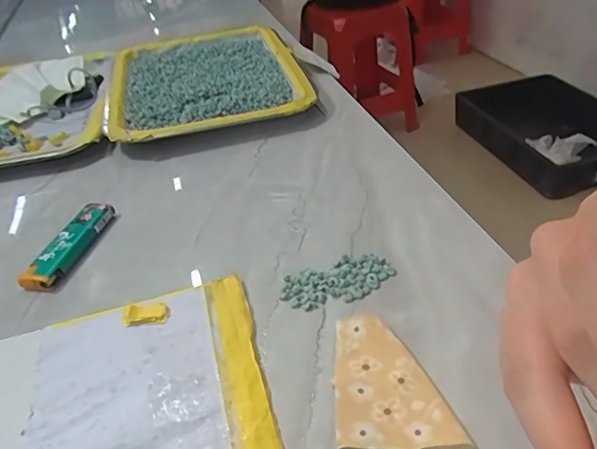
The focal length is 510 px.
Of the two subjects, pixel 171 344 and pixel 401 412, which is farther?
pixel 171 344

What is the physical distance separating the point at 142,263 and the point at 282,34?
41.8cm

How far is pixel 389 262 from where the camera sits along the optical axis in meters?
0.30

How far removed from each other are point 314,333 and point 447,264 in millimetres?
89

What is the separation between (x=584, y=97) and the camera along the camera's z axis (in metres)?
1.89

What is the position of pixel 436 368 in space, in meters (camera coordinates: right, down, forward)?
(0.064, 0.066, 0.235)

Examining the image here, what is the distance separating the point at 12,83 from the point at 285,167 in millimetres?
372

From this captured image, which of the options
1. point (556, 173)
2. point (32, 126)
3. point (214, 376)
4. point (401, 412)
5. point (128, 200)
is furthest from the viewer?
point (556, 173)

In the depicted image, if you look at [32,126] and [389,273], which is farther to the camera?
[32,126]

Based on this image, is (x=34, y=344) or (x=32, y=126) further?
(x=32, y=126)

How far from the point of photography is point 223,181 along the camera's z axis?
39.1cm

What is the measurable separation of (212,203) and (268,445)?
0.20 m

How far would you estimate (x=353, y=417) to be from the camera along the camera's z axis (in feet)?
0.73

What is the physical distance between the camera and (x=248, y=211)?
354mm

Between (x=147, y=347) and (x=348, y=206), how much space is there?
0.16 metres

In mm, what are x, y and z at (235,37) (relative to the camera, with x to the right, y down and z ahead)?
(-79, -232, 632)

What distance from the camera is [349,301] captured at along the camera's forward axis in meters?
0.28

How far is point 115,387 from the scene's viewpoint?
0.24 m

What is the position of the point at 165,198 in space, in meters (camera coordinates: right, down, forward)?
(-0.101, -0.020, 0.386)

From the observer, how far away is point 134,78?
55.7 cm

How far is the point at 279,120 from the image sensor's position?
1.467 feet

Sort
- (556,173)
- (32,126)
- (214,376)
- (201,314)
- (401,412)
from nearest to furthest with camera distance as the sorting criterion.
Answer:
(401,412)
(214,376)
(201,314)
(32,126)
(556,173)

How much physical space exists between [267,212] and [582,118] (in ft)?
6.05
